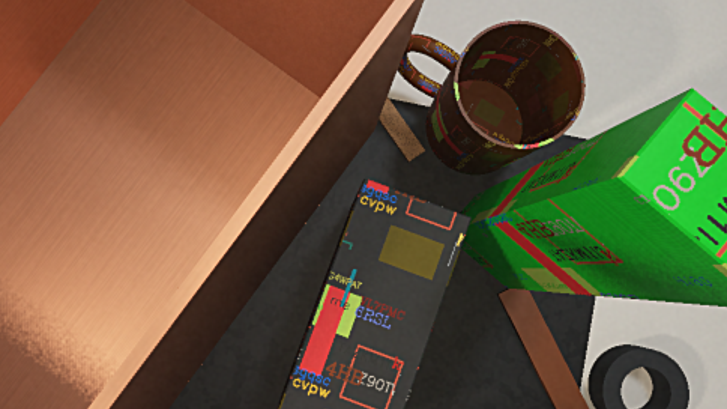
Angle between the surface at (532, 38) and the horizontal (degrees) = 90°
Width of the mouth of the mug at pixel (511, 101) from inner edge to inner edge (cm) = 6.7 centimetres
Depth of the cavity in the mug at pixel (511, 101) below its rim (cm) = 8.1 centimetres
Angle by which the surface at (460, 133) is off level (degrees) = 90°
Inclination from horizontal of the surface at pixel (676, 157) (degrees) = 0°
